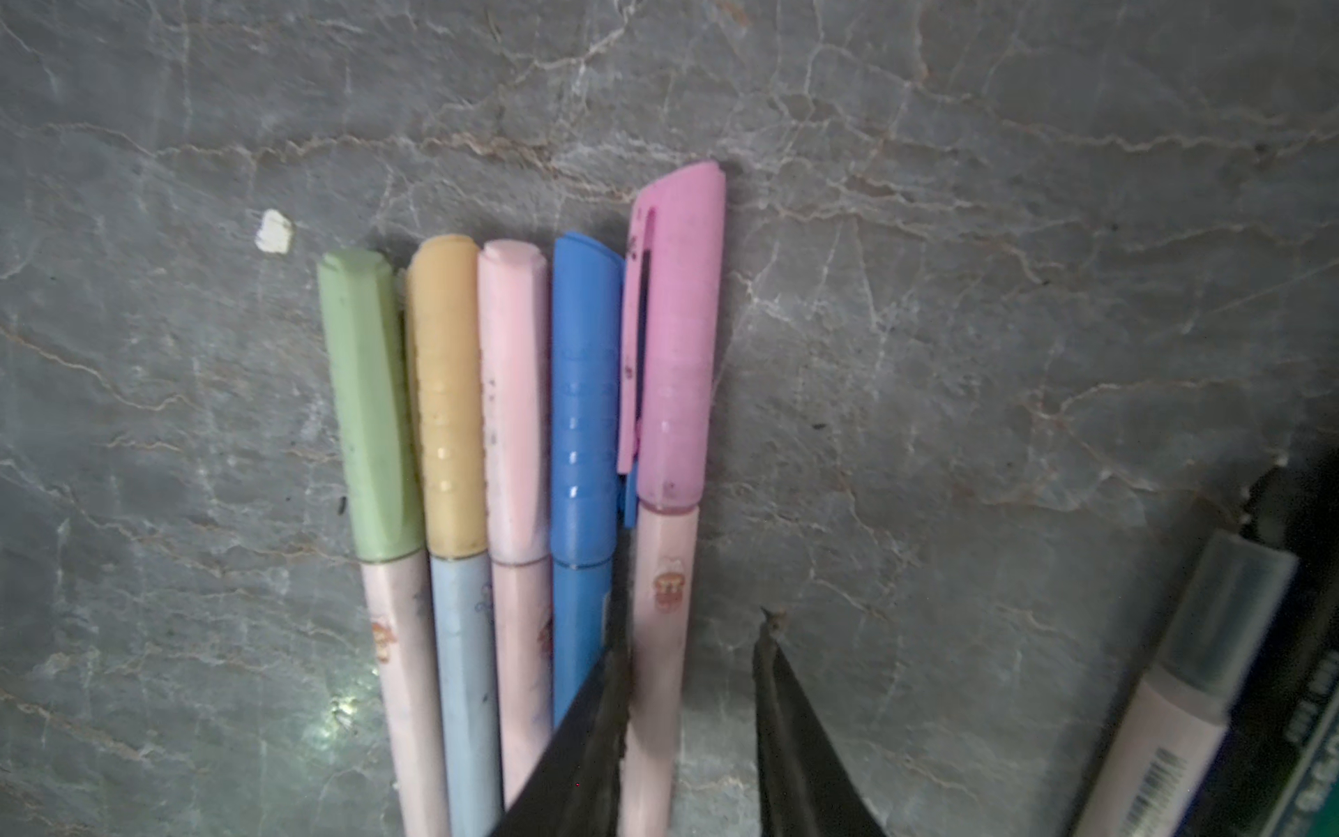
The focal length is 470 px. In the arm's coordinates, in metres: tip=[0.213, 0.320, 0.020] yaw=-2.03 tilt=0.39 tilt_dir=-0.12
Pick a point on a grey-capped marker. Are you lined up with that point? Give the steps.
Grey-capped marker: at (1224, 602)
Spot straight below the gripper: (681, 669)
Offset right in the image ~ 0.096 m
Offset up in the image ~ 0.017 m
Image right, in the arm's axes = (cos(yaw), sin(yaw)) = (cos(-2.03), sin(-2.03)) = (-0.443, -0.896)
Image up, in the arm's axes = (-sin(yaw), cos(yaw)) = (0.896, -0.443)
Move = offset right * image right + offset up * image up = 0.096 * (-0.443, -0.896) + 0.017 * (0.896, -0.443) = (-0.027, -0.094) m
New position = tip + move = (0.213, 0.320) + (-0.027, -0.094) = (0.186, 0.226) m
Length of the move = sqrt((-0.027)**2 + (-0.094)**2) = 0.098 m
Lined up (within 0.02 m)? 0.098 >= 0.02, so no
